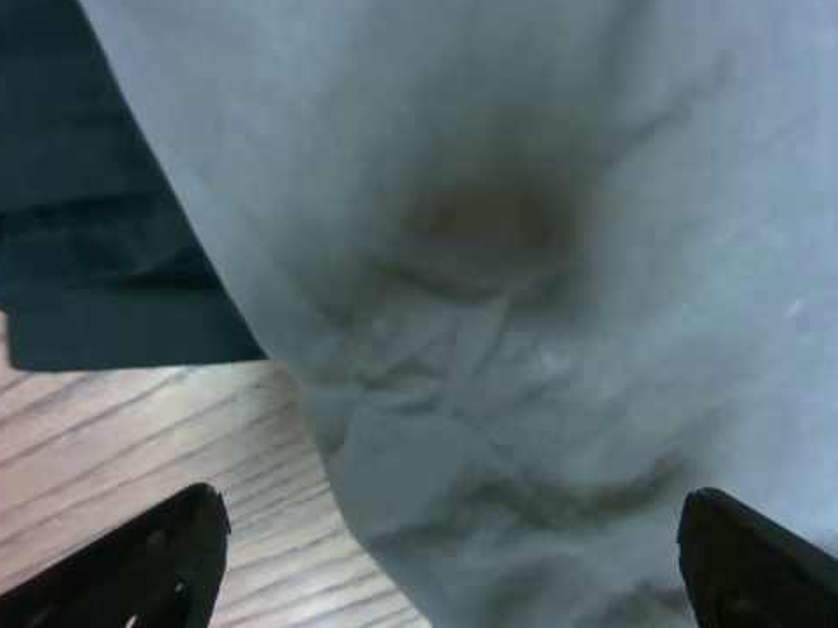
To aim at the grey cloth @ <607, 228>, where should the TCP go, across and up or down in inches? right 1.3, up 1.4
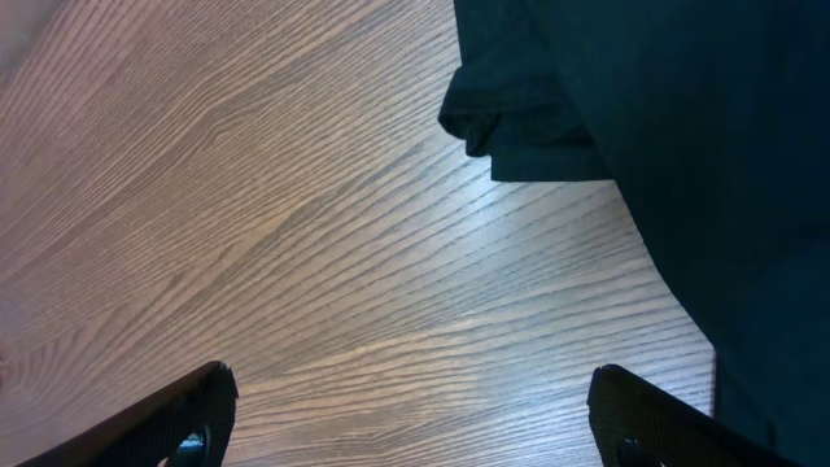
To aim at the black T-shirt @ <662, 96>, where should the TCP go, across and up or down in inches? right 4.7, up 1.9
